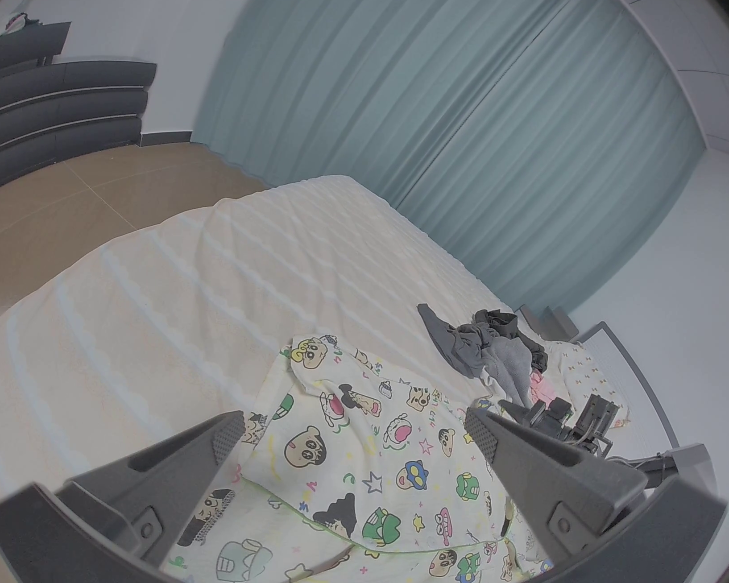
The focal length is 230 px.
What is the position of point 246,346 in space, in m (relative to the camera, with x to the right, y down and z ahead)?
(-0.139, 0.064, 0.249)

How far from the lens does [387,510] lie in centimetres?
18.8

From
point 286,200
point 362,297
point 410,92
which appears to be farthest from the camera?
point 410,92

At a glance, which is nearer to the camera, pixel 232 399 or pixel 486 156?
pixel 232 399

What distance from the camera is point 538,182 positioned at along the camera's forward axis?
1181 millimetres

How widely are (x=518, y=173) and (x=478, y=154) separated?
27.9cm

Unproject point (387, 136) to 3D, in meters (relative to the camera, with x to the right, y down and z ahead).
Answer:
(0.148, -0.937, 1.249)

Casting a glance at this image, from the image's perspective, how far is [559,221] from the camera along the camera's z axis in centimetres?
126.4

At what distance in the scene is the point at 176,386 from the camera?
170 millimetres

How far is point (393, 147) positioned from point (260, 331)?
1.400 metres

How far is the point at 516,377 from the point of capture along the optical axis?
1.634 ft

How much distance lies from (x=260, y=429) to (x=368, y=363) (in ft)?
0.595

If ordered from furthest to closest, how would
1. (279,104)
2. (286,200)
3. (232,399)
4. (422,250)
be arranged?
1. (279,104)
2. (422,250)
3. (286,200)
4. (232,399)

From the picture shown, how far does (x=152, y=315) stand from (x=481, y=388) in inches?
24.35

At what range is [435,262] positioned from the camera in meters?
0.955

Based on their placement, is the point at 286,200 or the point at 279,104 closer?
the point at 286,200

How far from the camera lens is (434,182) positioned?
1335 millimetres

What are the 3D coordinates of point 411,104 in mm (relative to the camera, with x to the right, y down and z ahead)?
(282, -1095, 1127)

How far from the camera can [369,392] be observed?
0.296 m

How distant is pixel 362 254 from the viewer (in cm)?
59.9

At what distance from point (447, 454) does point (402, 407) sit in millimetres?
110

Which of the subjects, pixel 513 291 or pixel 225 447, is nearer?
pixel 225 447

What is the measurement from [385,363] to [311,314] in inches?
5.62
